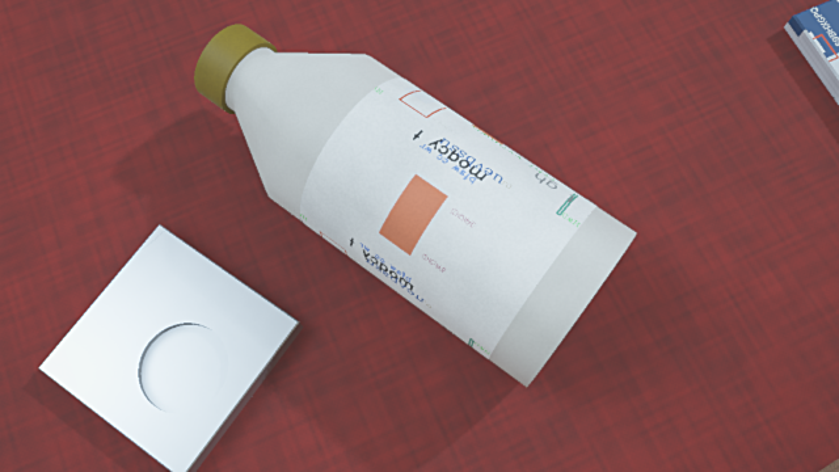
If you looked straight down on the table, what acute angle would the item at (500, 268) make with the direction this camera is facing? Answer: Roughly 50°.
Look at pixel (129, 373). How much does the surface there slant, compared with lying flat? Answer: Roughly 0°.
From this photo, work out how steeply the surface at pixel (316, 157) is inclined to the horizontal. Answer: Roughly 33°.
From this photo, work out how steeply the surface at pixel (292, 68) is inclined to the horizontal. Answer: Roughly 32°.
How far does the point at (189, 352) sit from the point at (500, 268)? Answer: Roughly 120 mm.
